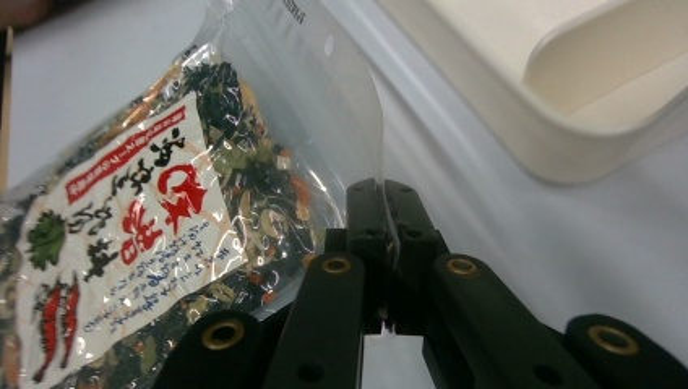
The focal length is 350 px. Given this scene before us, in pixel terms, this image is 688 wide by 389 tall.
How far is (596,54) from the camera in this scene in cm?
13.1

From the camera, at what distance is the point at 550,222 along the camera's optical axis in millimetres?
145

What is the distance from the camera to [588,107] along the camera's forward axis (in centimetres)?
16.1

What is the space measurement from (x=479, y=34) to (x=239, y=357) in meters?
0.20

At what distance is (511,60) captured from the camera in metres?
0.18

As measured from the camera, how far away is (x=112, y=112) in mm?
243

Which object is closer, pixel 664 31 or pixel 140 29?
pixel 664 31

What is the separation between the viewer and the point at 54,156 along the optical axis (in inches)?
9.36

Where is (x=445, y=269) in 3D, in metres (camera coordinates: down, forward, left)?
(0.015, 0.071, -0.021)

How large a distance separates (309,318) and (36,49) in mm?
387

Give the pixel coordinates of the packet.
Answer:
[163, 235]

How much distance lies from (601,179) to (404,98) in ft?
0.32

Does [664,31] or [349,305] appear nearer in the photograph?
[349,305]

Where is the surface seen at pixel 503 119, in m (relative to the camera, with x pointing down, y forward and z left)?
(-0.033, 0.155, -0.071)

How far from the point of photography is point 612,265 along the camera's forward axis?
0.437 feet

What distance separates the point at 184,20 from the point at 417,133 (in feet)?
0.71

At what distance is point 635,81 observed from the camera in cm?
16.1

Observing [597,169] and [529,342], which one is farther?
[597,169]
